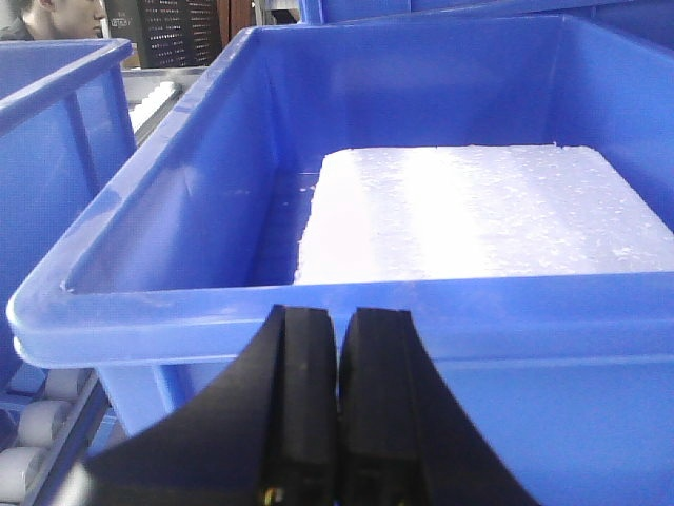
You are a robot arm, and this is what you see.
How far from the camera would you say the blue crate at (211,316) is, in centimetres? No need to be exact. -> Its depth is about 15 cm.
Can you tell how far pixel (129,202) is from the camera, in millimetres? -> Its depth is about 221 mm.
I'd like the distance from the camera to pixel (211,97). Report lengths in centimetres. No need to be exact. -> I'd say 36 cm.
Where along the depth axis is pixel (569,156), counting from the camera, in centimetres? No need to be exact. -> 45 cm.
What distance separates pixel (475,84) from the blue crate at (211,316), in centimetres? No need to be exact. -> It comes to 50 cm.
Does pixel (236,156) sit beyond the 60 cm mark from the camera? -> no
